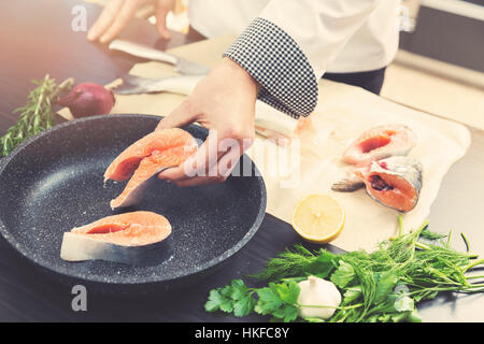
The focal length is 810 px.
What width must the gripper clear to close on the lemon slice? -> about 5.8 cm
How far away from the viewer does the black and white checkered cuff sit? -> about 98.8 cm
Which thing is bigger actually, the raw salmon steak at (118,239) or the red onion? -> the raw salmon steak
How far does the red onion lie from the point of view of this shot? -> about 108.7 cm
